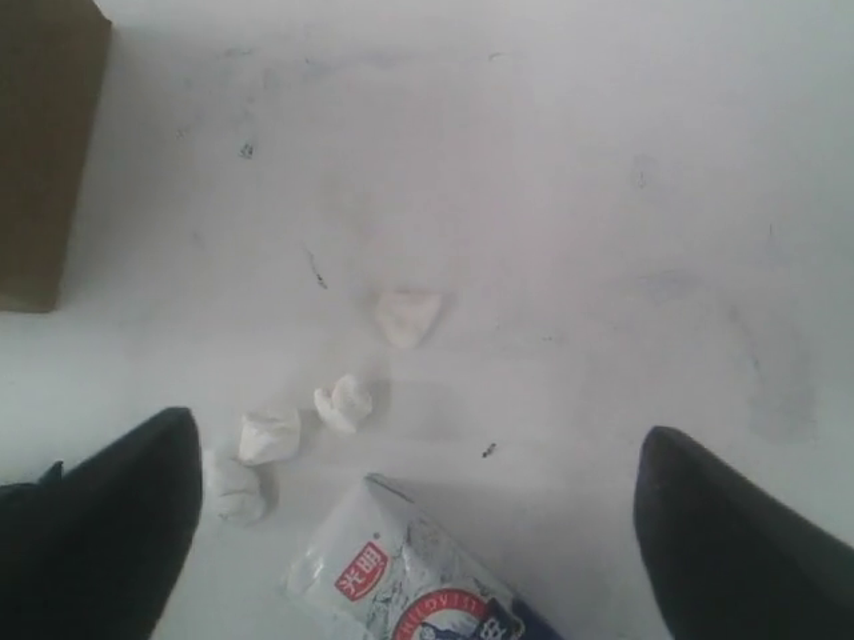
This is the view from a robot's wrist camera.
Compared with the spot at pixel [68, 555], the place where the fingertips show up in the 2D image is higher.
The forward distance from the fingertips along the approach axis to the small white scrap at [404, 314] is 6 inches.
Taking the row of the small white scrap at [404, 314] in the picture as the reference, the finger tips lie below it.
